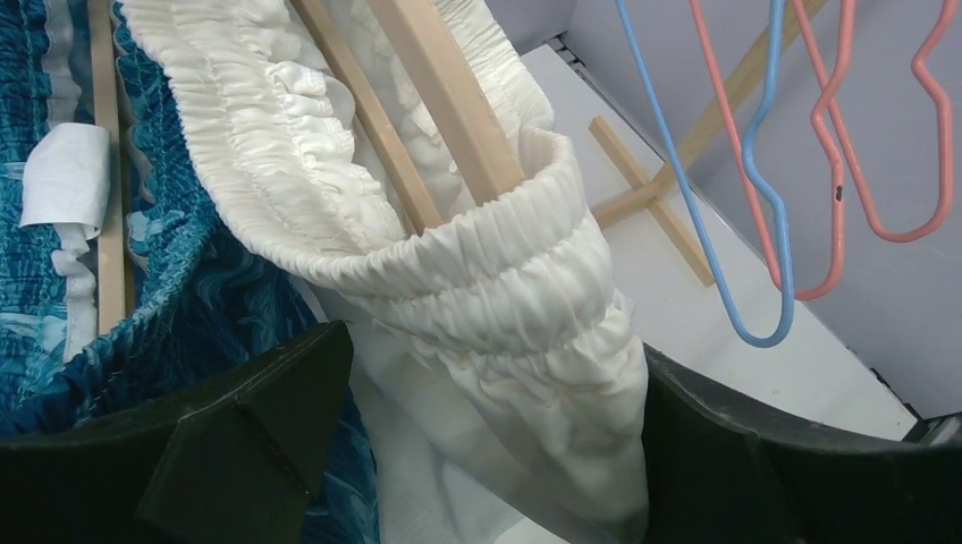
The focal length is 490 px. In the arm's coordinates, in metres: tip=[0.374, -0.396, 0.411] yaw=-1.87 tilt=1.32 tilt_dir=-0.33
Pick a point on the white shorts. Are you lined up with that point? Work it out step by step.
White shorts: pixel (511, 285)
Going straight down, the gripper lands at: (472, 332)
Gap right in the image ≈ 0.001 m
Gap up in the image ≈ -0.014 m, after correcting for the viewing angle (in raw pixels, the point is above the landing spot)
Image right, in the arm's axes = (cos(yaw), sin(yaw)) = (cos(-1.87), sin(-1.87)) = (-0.295, -0.956)
Image up, in the arm's axes = (-sin(yaw), cos(yaw)) = (0.956, -0.295)
Move = gap right × image right + gap up × image up = 0.001 × (-0.295, -0.956) + (-0.014) × (0.956, -0.295) = (-0.014, 0.003) m
Goal = tip + move = (0.374, -0.396) + (-0.014, 0.003) = (0.360, -0.393) m
Distance to move = √((-0.014)² + 0.003²) = 0.014 m
Lined up (within 0.02 m)? 0.014 < 0.02, so yes
